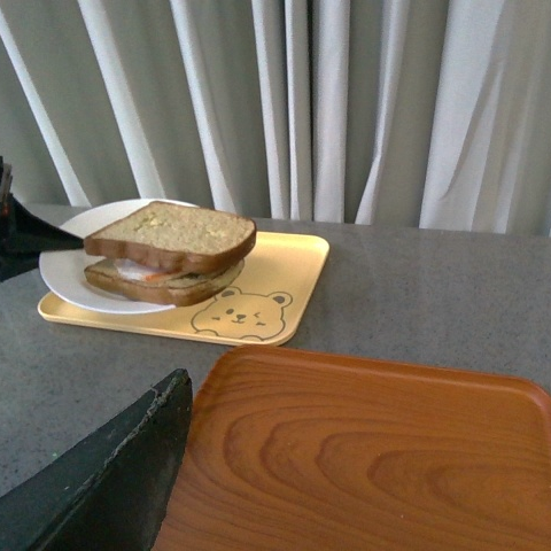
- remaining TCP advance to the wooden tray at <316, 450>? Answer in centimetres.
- 17.1 cm
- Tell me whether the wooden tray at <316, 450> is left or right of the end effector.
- left
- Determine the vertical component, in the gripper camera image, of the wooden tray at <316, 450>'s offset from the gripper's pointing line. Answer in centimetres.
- down 22.9 cm
